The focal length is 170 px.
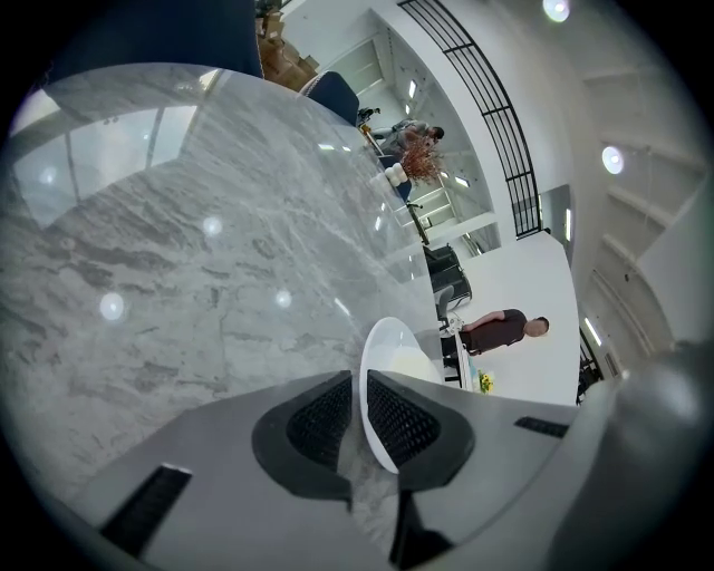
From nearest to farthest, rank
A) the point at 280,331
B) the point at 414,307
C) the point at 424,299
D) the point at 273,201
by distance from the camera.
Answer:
the point at 280,331
the point at 273,201
the point at 414,307
the point at 424,299

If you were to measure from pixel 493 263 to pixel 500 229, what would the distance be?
931 millimetres

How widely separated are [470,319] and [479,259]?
1641 millimetres

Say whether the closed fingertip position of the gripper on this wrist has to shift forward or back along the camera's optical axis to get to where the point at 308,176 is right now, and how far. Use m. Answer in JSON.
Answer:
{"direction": "forward", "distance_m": 0.041}

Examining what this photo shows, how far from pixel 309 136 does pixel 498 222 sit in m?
4.560

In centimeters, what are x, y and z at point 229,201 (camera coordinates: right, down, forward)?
(-7.3, -4.9, 7.5)

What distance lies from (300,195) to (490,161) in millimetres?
4320

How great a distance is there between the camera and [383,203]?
0.381m

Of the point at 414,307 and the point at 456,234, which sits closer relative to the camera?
the point at 414,307

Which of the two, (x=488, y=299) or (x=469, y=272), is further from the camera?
(x=469, y=272)

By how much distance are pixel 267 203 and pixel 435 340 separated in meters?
0.412

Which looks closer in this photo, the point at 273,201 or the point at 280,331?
the point at 280,331

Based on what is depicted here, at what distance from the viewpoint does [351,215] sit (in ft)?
0.679

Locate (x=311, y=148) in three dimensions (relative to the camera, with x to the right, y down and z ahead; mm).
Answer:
(-62, -180, 177)

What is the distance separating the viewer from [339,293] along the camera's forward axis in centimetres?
13.5

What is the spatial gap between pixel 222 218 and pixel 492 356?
3.112m

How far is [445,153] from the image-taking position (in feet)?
11.781

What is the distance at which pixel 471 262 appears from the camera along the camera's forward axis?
11.468 feet

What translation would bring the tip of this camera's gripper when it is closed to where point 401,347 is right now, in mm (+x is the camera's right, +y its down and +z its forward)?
(38, 12, 66)

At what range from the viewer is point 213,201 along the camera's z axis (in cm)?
6.7

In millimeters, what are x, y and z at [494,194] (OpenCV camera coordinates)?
(2919, -2016, 2789)

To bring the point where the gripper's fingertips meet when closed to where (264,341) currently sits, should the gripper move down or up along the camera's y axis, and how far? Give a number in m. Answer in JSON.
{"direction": "up", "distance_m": 0.027}

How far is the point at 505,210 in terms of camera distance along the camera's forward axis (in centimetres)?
289.1

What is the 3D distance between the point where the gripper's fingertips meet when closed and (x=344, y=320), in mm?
39

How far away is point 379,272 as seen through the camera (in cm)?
21.8

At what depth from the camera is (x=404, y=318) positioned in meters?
0.240

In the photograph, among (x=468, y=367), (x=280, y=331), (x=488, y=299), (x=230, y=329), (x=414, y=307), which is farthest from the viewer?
(x=488, y=299)
